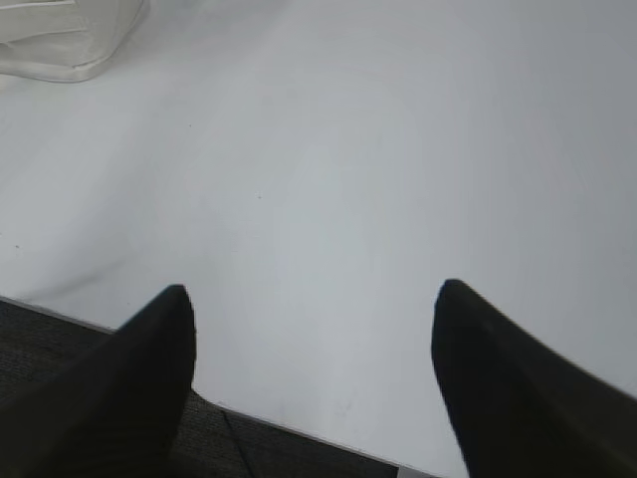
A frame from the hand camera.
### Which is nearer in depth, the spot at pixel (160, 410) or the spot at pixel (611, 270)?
Between the spot at pixel (160, 410) and the spot at pixel (611, 270), the lens is nearest to the spot at pixel (160, 410).

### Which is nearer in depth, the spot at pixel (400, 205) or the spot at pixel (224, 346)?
Between the spot at pixel (400, 205) and the spot at pixel (224, 346), the lens is nearest to the spot at pixel (224, 346).

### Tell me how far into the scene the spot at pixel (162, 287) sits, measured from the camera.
The range from the camera to the spot at pixel (162, 287) is 32.3 centimetres.

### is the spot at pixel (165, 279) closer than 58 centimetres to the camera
yes

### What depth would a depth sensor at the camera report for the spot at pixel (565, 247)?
Along the camera's viewing axis, the spot at pixel (565, 247) is 33.8 centimetres out.

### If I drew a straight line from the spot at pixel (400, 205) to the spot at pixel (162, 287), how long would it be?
A string stretched from the spot at pixel (400, 205) to the spot at pixel (162, 287) would measure 17.4 centimetres.

